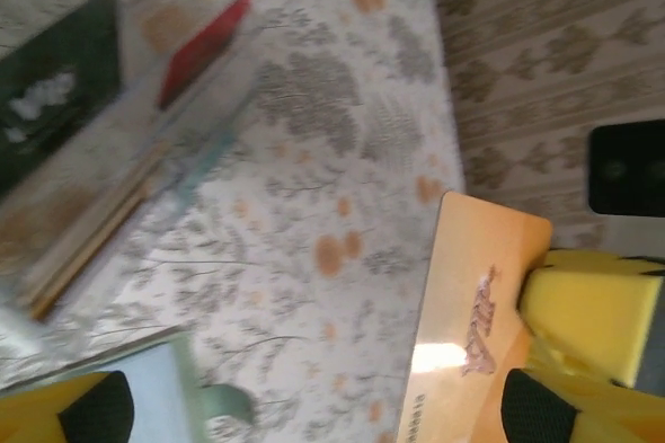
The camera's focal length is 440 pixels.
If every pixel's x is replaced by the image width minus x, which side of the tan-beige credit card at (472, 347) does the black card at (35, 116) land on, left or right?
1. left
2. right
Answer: 2.
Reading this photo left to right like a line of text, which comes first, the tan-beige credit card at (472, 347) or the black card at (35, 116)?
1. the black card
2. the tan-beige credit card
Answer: 1.
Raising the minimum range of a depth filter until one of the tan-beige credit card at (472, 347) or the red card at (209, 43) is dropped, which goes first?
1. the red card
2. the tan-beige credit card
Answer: 2.
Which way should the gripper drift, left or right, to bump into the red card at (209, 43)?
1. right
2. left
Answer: 2.
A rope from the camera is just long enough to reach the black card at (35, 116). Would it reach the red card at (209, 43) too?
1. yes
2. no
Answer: 2.
